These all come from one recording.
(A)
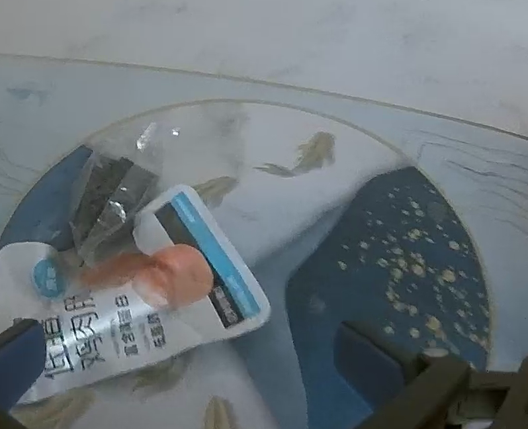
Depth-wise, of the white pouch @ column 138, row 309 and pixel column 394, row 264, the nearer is the white pouch @ column 138, row 309.
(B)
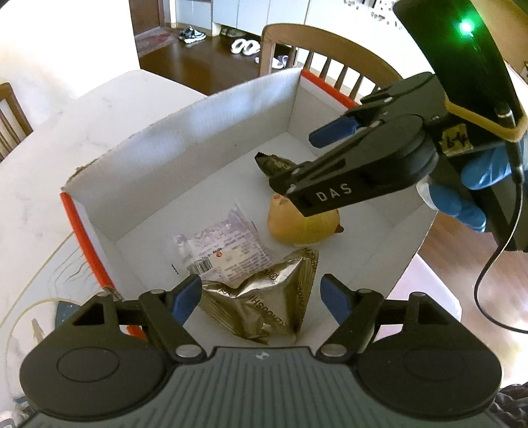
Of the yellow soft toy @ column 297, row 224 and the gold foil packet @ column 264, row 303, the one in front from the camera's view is the gold foil packet.
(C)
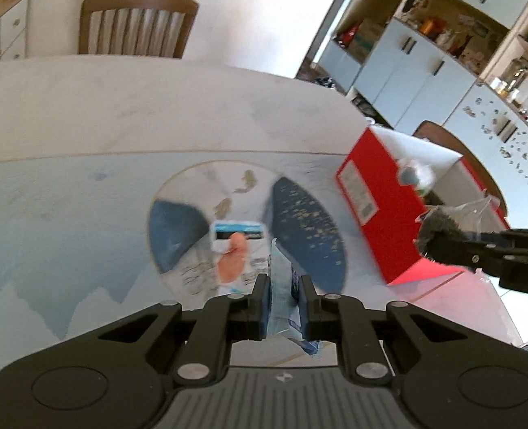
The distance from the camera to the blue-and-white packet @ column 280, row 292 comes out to 13.4 cm.
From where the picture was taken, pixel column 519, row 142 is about 138.4 cm away.
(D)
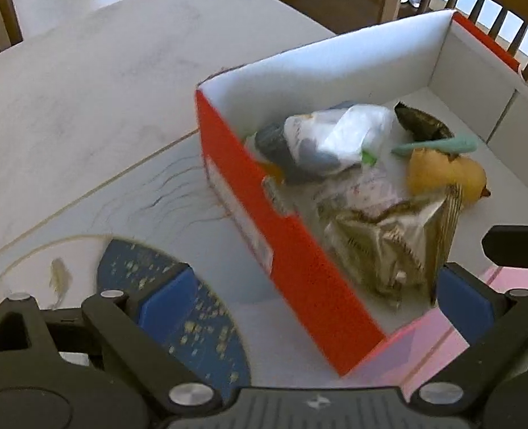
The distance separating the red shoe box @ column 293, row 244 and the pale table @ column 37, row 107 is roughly 35.0 cm.
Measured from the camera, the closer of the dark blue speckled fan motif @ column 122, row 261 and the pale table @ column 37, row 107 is the dark blue speckled fan motif.
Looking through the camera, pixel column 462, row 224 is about 35.4 cm away.
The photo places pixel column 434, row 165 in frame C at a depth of 52.9 cm.
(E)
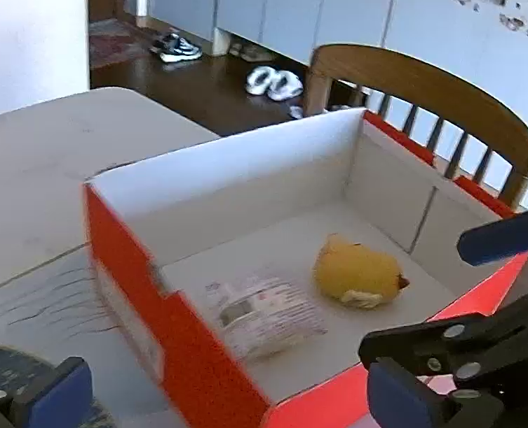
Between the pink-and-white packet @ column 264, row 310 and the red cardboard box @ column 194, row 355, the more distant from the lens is the pink-and-white packet.
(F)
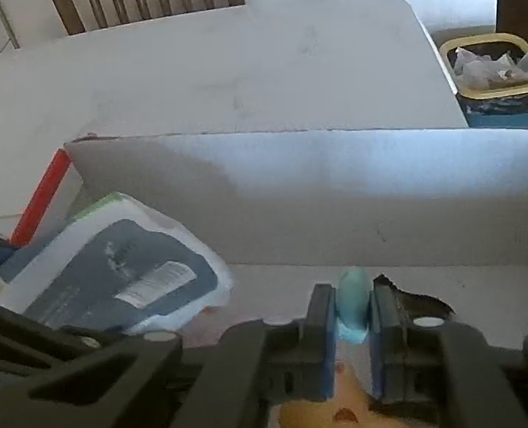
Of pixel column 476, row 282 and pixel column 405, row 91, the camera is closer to pixel column 476, row 282.
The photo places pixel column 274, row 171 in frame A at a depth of 26.8 cm.
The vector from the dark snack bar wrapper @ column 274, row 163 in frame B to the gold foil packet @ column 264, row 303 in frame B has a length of 15.0 cm.
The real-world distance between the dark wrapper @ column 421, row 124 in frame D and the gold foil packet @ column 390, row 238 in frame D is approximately 14.1 cm.
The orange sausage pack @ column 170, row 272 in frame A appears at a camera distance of 20.4 cm.
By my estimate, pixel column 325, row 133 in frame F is 26.1 cm from the camera.
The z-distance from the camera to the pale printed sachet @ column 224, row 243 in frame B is 21.1 cm.
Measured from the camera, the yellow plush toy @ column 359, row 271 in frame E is 39.9 cm away.
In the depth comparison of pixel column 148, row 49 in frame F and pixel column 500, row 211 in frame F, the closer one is pixel column 500, row 211 in frame F.
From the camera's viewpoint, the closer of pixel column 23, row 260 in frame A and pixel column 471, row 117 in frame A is pixel column 23, row 260 in frame A.
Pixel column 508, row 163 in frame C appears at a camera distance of 147.9 cm.
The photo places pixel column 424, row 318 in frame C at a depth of 8.0 cm.
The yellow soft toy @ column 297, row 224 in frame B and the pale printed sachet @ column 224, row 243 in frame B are 7.0 cm apart.
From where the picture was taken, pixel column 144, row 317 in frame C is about 8.6 cm away.
